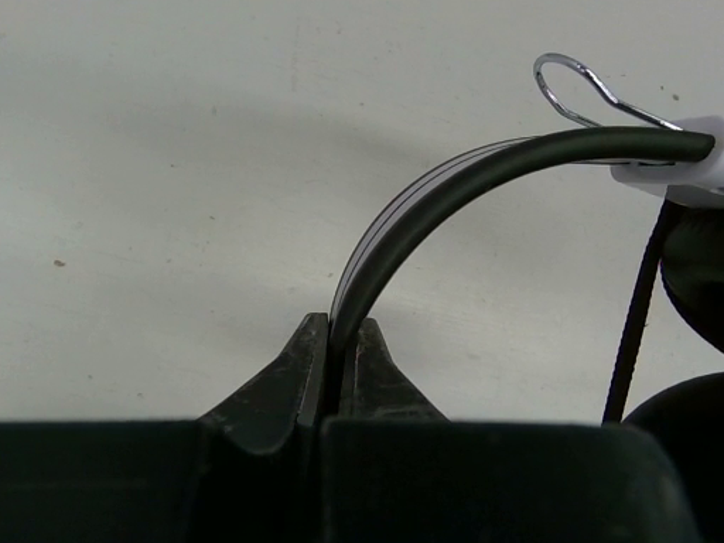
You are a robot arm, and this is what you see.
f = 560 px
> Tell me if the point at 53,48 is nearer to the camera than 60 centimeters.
yep
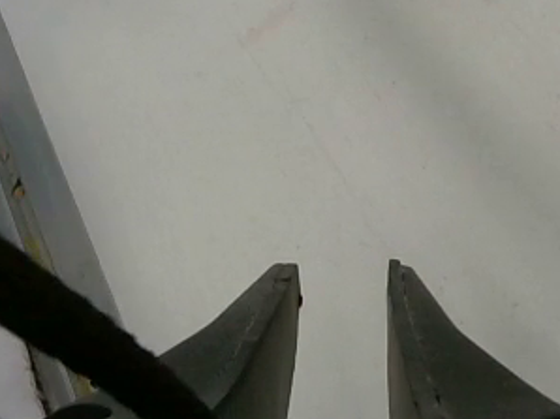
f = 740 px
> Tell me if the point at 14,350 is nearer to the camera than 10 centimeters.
nope
